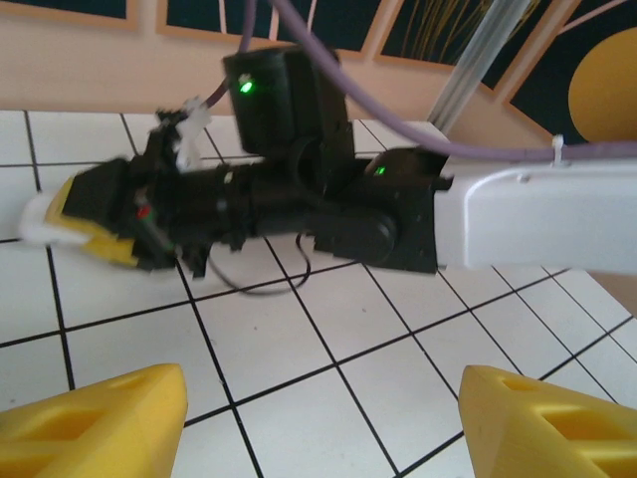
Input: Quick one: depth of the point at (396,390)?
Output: That's 35.8 cm.
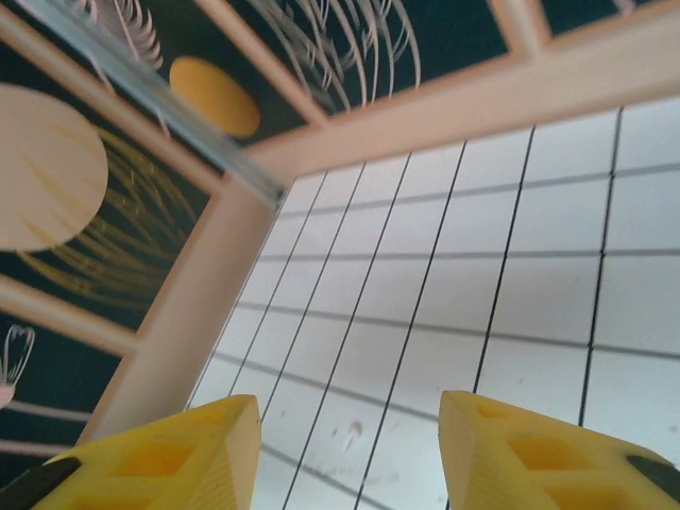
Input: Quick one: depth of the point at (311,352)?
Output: That's 60.9 cm.
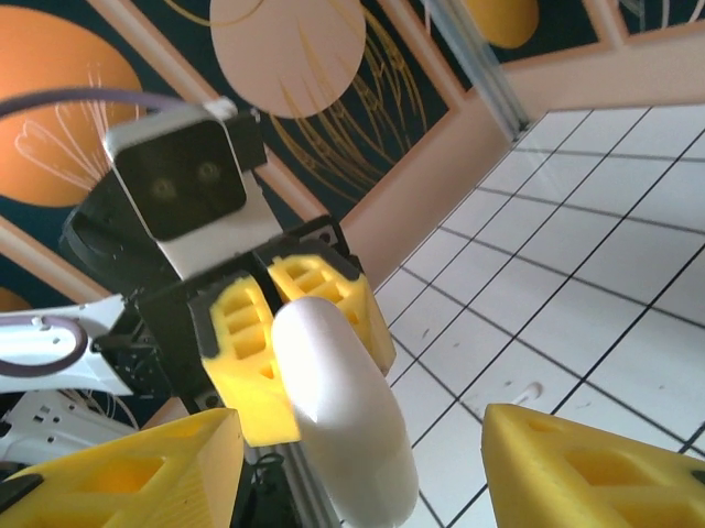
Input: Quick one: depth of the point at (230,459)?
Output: That's 8.6 cm.
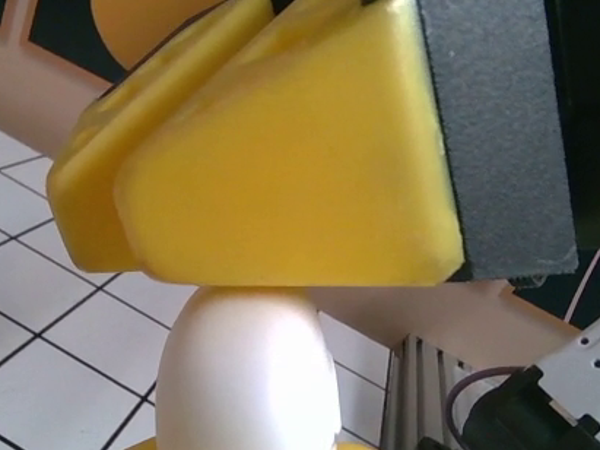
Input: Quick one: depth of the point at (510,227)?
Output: That's 7.6 cm.
